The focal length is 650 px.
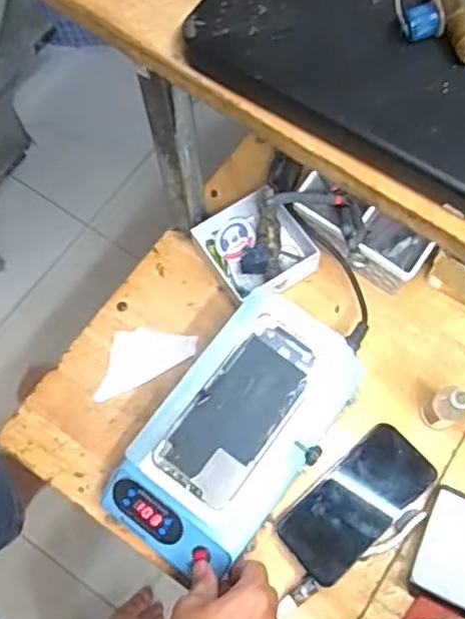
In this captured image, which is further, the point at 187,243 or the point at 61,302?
the point at 61,302

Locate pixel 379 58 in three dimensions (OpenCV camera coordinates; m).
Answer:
(0.074, -0.126, 0.317)

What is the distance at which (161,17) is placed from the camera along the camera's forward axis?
1.166 feet

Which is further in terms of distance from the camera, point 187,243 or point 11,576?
point 11,576

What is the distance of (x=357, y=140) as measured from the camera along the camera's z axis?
0.313m

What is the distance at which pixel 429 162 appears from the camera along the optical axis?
0.301 metres

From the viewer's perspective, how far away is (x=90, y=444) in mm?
685

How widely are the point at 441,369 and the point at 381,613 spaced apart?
250 mm

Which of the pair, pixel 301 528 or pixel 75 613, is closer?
pixel 301 528

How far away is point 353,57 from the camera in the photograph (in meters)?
0.318

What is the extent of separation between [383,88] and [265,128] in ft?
0.212

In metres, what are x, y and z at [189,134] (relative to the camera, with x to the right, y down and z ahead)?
(-0.038, -0.159, 0.592)

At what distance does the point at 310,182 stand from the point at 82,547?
0.933 m

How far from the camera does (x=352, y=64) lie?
1.041 ft

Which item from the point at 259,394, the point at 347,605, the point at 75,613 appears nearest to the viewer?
the point at 259,394

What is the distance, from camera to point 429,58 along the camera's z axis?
31.4 cm

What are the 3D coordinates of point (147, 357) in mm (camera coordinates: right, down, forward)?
(-90, 51, 711)

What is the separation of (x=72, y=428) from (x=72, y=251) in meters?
0.936

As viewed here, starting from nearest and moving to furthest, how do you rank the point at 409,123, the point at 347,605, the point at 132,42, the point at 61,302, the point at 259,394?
the point at 409,123, the point at 132,42, the point at 259,394, the point at 347,605, the point at 61,302

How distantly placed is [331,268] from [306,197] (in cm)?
10.3

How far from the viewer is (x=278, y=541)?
0.642m

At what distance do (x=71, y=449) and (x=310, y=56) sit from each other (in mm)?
496

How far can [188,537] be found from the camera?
23.24 inches
